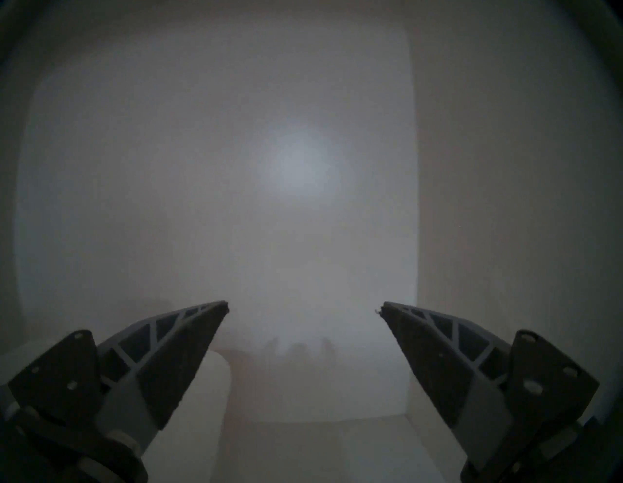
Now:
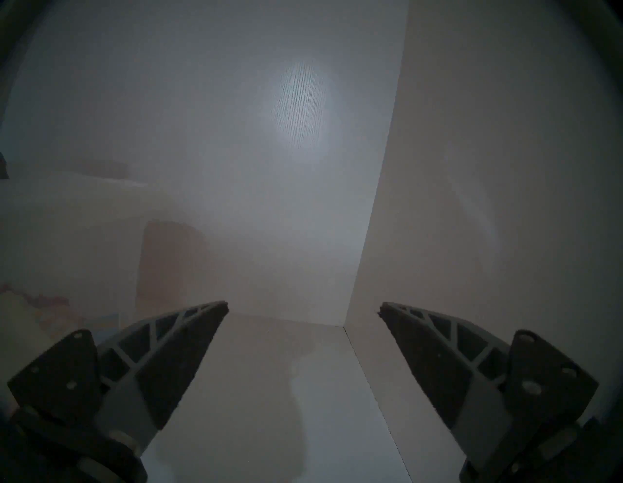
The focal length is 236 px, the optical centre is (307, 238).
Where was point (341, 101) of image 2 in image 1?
[367, 205]
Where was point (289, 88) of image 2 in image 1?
[314, 203]
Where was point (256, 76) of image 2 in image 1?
[280, 198]
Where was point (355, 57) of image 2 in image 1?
[371, 156]
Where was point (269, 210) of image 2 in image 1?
[315, 323]
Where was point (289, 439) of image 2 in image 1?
out of view
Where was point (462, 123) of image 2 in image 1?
[511, 252]
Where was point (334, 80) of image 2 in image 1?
[356, 186]
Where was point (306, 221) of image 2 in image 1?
[354, 325]
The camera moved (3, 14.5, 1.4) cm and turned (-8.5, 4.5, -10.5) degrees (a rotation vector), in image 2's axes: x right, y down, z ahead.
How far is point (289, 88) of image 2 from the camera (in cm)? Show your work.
Match in image 1: (314, 203)
Lens distortion: too large to triangulate
Depth by eye: about 41.1 cm
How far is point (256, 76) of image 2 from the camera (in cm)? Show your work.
Match in image 1: (280, 198)
Lens distortion: too large to triangulate
Depth by eye: about 40.1 cm
